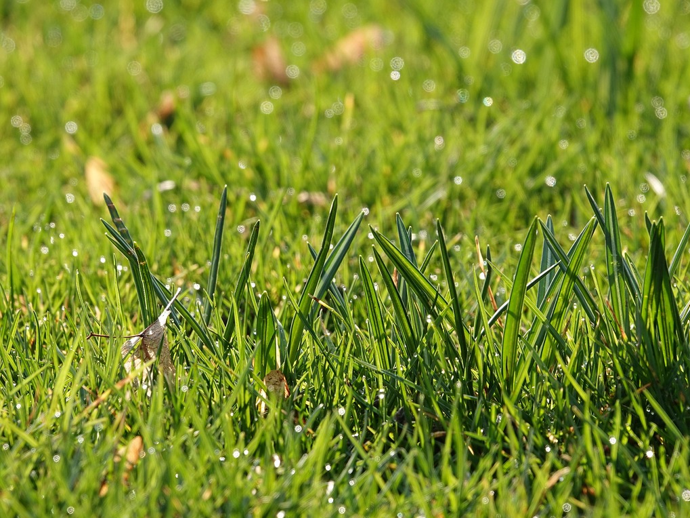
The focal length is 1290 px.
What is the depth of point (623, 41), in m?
0.829
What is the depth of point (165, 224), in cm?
70.3
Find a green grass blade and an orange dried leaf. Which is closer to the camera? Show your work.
Green grass blade: pixel (516, 310), depth ~ 53.1 cm
Orange dried leaf: pixel (352, 48), depth ~ 94.1 cm
Comparison: 53.1 < 94.1
Closer: green grass blade
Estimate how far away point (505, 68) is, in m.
0.880
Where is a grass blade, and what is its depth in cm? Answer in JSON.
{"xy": [310, 290], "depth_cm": 54.1}
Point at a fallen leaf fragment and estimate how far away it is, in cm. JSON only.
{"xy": [152, 349], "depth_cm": 55.5}
